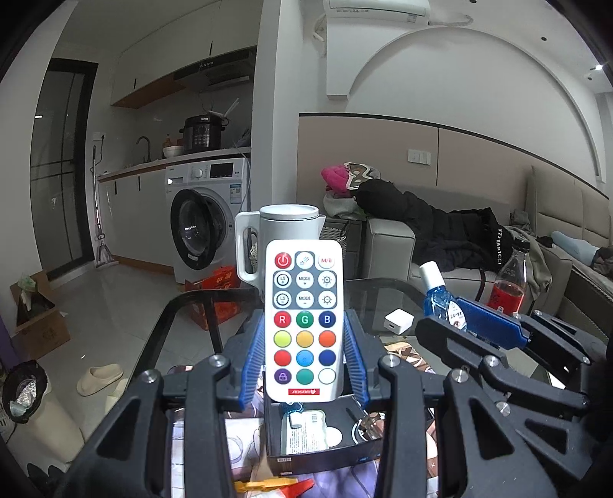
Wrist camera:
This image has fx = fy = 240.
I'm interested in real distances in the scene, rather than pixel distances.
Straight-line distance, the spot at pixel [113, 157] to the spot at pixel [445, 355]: 2.8 m.
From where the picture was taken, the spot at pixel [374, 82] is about 1.4 m away.
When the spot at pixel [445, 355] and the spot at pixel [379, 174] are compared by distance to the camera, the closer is the spot at pixel [445, 355].
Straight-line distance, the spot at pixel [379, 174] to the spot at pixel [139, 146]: 2.4 m.
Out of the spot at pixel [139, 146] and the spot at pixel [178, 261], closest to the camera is the spot at pixel [178, 261].
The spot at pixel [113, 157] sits 1.7 m from the camera.
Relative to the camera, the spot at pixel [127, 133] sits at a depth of 1.8 m.
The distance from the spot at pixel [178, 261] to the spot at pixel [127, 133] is 1.8 m.
